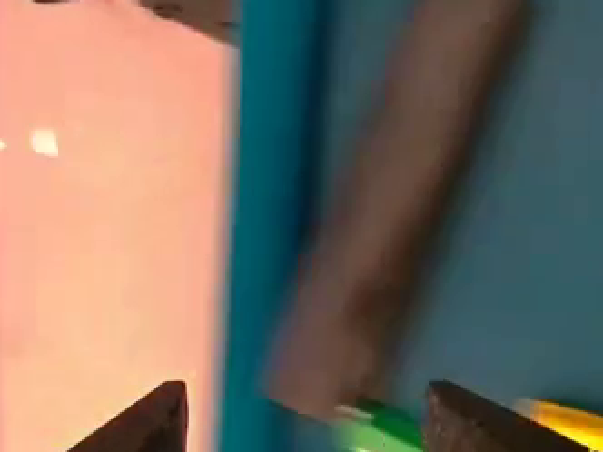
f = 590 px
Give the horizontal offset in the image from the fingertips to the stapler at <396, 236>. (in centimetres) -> Right 3.5 cm.
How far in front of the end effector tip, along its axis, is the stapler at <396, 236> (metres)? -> 0.074 m.
